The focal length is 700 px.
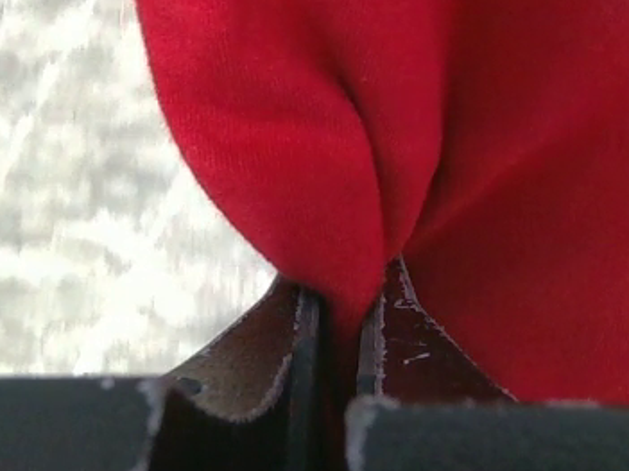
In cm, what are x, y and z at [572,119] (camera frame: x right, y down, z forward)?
(5.1, -2.3, 13.3)

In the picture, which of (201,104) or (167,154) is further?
(167,154)

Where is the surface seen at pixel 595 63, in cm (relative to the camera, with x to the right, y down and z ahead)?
(5.4, -3.3, 12.9)

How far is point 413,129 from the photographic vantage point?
0.128 meters

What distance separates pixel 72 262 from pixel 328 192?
9.0 centimetres

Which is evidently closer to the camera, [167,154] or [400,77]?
[400,77]

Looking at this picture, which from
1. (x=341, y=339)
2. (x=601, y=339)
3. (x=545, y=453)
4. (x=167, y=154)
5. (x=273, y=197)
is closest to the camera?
(x=545, y=453)

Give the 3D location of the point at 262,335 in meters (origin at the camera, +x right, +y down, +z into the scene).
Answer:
(-0.007, 0.013, 0.096)

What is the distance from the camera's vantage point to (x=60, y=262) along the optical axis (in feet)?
0.595

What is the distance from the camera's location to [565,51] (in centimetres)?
12.9

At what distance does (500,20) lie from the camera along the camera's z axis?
0.129 metres

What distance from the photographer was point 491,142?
0.447 ft

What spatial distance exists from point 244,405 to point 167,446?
0.105 feet

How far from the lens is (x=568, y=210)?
0.139 m

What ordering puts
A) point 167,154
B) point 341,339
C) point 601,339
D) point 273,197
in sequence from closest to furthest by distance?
point 341,339 → point 273,197 → point 601,339 → point 167,154

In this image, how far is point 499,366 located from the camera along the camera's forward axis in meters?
0.149

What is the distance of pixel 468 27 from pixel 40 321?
0.423 ft

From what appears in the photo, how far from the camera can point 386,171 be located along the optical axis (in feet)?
0.414

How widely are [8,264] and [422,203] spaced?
109 mm

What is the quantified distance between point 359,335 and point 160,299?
92 mm

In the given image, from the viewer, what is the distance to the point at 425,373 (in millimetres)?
82
